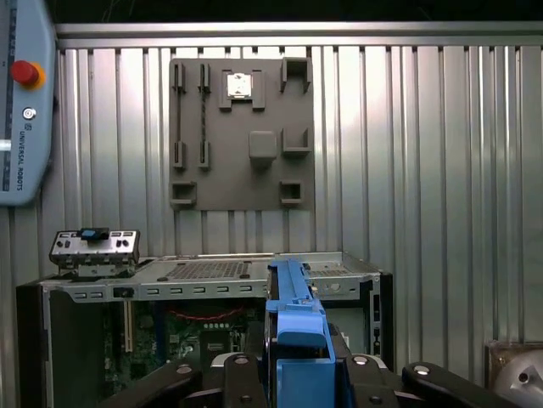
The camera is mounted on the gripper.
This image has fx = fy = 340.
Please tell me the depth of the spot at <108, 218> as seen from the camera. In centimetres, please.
48.7 centimetres.
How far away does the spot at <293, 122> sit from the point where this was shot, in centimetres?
48.6 centimetres.
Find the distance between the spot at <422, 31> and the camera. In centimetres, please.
49.6 centimetres.
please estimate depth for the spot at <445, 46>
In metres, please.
0.498 metres.
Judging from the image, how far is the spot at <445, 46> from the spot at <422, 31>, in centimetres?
4.2 centimetres.
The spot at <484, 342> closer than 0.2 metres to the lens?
No.
